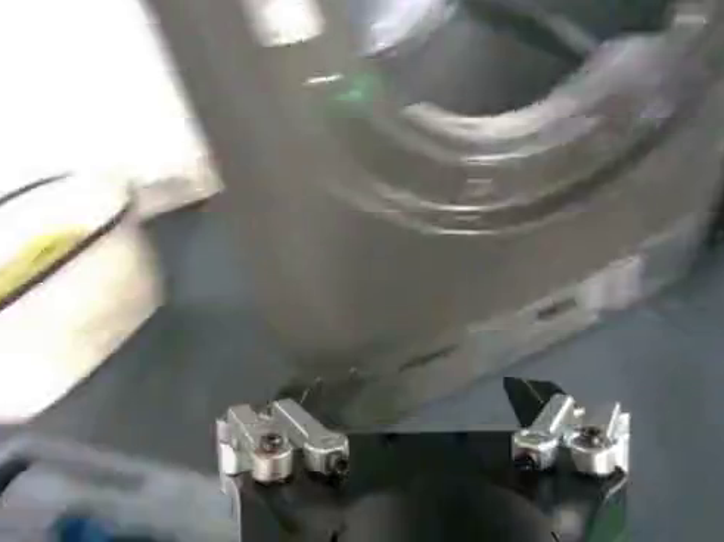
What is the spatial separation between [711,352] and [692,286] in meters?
0.092

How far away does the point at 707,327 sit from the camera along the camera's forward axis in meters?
0.490

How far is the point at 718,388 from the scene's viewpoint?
1.452 ft

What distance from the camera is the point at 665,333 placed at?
498mm

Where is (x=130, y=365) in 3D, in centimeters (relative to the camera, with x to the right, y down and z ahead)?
(-30.9, 12.8, 67.2)

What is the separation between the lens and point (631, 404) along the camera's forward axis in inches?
17.86

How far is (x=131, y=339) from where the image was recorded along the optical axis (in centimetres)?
70.9

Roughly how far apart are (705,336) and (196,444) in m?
0.562

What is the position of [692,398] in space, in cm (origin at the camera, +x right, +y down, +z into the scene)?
(31.7, 12.2, 44.2)

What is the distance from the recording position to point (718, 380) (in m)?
0.448

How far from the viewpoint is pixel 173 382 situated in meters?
0.630

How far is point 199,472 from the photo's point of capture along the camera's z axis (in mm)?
528

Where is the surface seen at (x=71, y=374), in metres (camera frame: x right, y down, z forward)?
(-0.386, 0.139, 0.672)

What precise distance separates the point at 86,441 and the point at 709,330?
72.0 centimetres

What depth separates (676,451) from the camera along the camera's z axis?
0.413 metres
